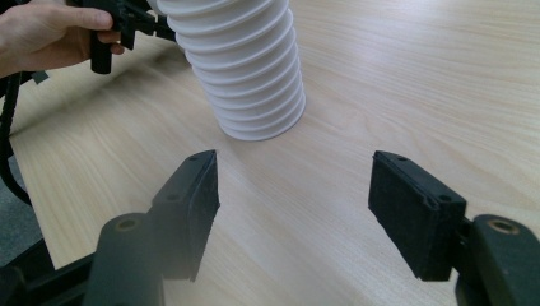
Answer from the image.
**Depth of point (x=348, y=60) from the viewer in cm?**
28.4

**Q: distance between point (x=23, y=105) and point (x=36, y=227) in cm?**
106.6

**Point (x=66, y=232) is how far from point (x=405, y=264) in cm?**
25.6

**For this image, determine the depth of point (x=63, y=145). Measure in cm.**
30.7

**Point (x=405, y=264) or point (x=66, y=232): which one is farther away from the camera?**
point (x=66, y=232)

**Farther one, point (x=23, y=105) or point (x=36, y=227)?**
point (x=36, y=227)

